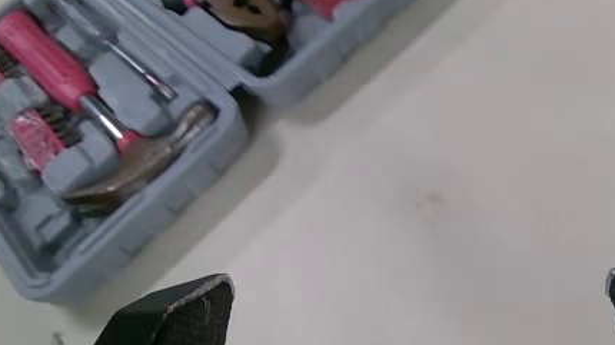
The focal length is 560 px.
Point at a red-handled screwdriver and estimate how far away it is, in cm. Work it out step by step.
Pixel: (60, 73)
Opposite edges: (52, 96), (82, 67)
Size in the image = √((82 − 52)² + (96 − 67)²) = 42 px
Actual size ≈ 2.1 cm
Depth = focal length × actual size / size in the image = 560 × 2.1 / 42 = 28.0 cm
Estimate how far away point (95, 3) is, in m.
0.307
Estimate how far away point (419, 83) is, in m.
0.238
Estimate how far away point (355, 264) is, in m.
0.212
